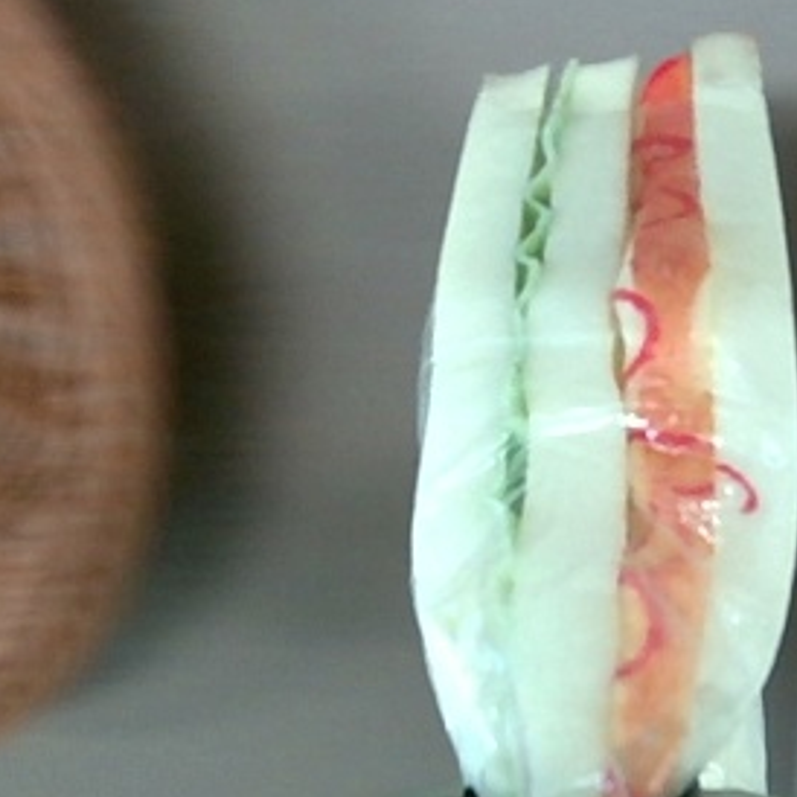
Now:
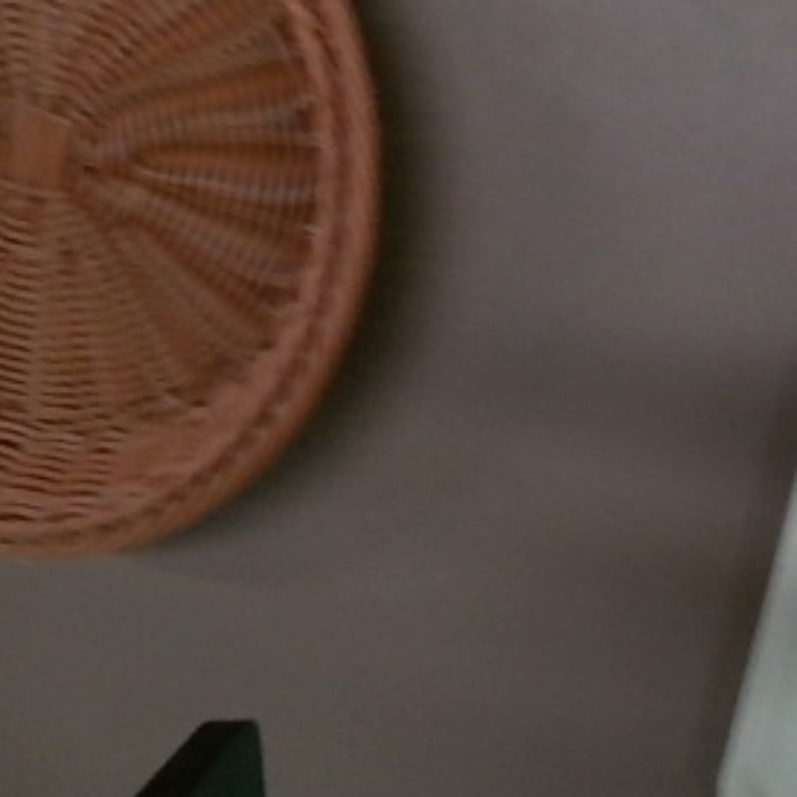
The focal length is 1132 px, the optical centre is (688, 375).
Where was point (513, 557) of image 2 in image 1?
hidden
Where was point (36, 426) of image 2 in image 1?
out of view
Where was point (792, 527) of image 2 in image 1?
out of view
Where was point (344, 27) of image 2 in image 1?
out of view
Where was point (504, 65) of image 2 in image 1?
out of view
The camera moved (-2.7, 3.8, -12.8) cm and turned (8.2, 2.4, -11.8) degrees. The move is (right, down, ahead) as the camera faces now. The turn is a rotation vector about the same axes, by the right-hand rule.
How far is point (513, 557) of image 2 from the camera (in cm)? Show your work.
In image 1: hidden, so can't triangulate
Depth ≈ 44.0 cm
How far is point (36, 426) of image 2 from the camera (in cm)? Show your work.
In image 1: out of view, so can't triangulate
Depth ≈ 44.1 cm
